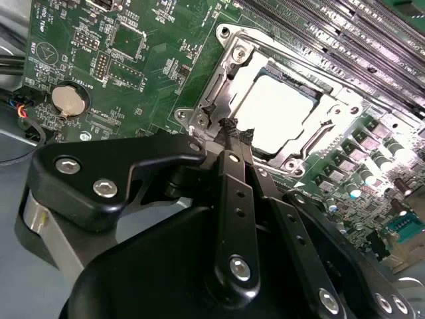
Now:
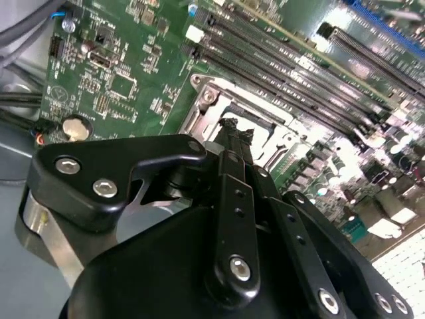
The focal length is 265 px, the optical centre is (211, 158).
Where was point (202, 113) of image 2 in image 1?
[229, 78]
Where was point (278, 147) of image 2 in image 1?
[322, 124]
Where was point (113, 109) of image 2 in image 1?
[116, 74]
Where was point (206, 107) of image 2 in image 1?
[235, 69]
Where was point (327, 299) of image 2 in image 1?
on the gripper
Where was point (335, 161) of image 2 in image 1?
[389, 142]
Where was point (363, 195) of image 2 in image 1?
[417, 185]
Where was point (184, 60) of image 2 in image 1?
[210, 3]
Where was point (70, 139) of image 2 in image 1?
[62, 115]
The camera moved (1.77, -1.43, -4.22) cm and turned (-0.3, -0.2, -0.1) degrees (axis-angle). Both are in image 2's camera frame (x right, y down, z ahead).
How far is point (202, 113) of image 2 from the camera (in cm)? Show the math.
Match in image 1: (229, 78)
Lens distortion: small
Corrected for the turn = (229, 78) rotated by (0.3, 0.2, 0.1) degrees = (230, 76)
Disparity in y = 76 - 113 = -37 px
Pixels from centre = 76 - 158 = -82 px
Depth = (focal length · move down - pixels from centre · move ahead) / disparity = (265 · (-1.43) - (-82) · (-4.22)) / (-37) = (-378.95 - 346.04) / (-37) = -724.99 / (-37) = 19.6 cm
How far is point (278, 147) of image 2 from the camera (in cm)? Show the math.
Match in image 1: (322, 124)
Lens distortion: small
Corrected for the turn = (322, 124) rotated by (0.3, 0.2, 0.1) degrees = (323, 123)
Disparity in x = 323 - 278 = 45 px
Pixels from centre = 323 - 211 = 112 px
Depth = (focal length · move right - pixels from centre · move ahead) / disparity = (265 · 1.77 - 112 · (-4.22)) / 45 = (469.05 - (-472.64)) / 45 = 941.69 / 45 = 20.9 cm
